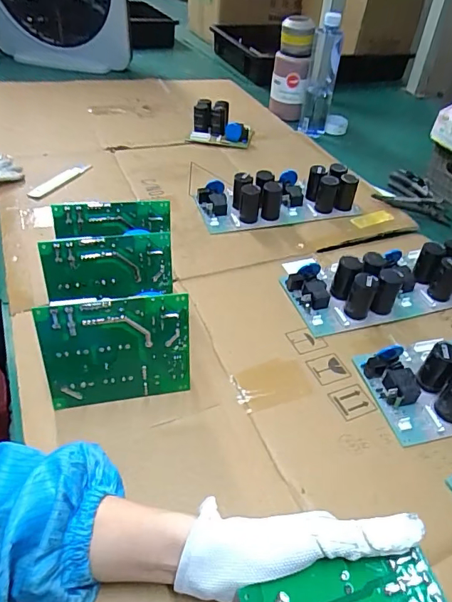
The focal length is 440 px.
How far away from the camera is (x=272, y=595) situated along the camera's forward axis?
25.9 cm

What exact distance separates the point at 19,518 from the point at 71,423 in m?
0.140

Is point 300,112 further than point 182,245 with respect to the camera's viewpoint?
Yes

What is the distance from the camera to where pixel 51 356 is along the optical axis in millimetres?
394

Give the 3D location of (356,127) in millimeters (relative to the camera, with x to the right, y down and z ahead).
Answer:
(327, -434, 1097)

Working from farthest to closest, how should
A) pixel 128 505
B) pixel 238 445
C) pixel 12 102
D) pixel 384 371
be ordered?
pixel 12 102, pixel 384 371, pixel 238 445, pixel 128 505

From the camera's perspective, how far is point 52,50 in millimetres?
1282

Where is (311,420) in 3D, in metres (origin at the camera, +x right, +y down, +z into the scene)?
(0.084, 0.118, 0.432)

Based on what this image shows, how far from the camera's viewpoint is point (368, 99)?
134.3 cm

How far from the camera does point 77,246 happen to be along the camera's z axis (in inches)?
17.68

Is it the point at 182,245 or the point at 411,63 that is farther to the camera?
the point at 411,63

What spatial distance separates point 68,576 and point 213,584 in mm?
97

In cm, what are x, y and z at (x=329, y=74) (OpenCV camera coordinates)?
(24.6, -53.5, 104.3)

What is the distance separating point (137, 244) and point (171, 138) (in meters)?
0.531

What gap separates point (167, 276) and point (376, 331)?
259 millimetres

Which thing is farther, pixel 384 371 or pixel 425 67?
pixel 425 67

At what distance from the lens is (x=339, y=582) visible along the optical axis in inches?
10.09

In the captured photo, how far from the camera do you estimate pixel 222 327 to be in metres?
0.527

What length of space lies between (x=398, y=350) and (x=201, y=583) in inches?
11.80

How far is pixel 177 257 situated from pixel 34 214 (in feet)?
0.769

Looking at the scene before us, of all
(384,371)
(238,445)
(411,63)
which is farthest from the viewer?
(411,63)

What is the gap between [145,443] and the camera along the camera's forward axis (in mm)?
404

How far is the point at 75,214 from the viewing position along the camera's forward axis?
0.500 meters
